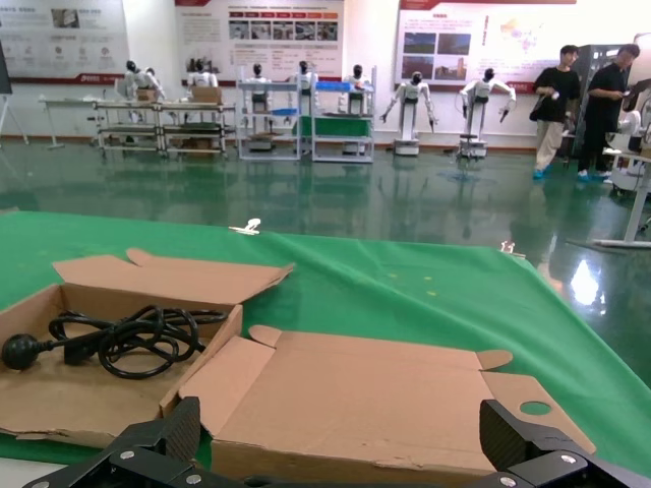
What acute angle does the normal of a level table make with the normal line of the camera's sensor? 68°
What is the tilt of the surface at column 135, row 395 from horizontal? 3°
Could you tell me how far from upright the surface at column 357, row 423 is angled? 76°
